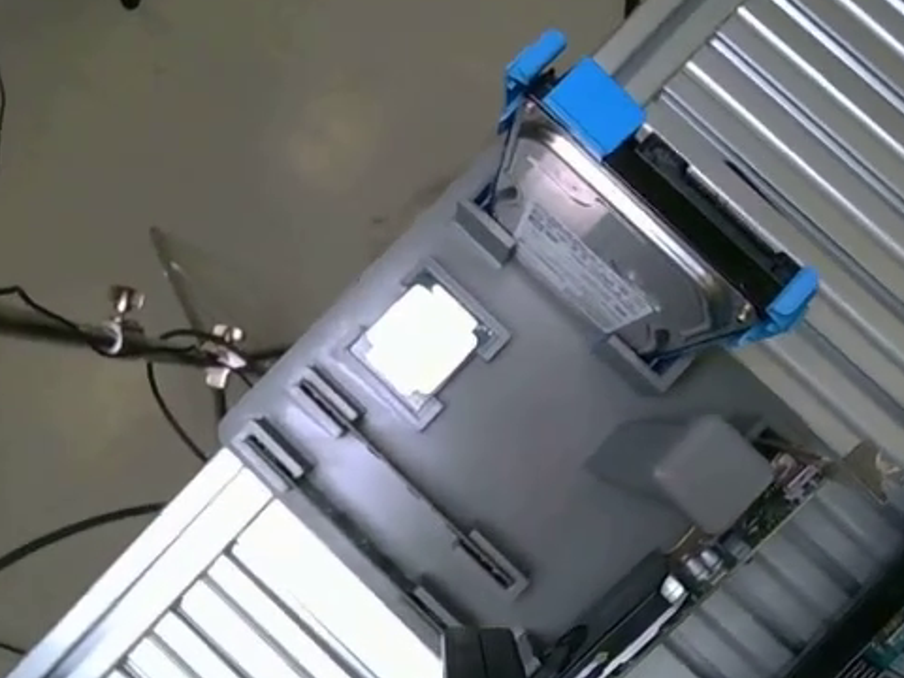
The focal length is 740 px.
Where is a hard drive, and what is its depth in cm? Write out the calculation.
Location: (631, 242)
Opposite edges: (510, 131), (742, 333)
Apparent span = √((742 − 510)² + (333 − 131)²) = 308 px
Actual span ≈ 10.2 cm
Distance = focal length × actual span / apparent span = 740 × 10.2 / 308 = 24.5 cm
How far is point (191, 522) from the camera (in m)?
0.376
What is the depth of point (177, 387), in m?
1.237
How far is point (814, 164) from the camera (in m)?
0.379
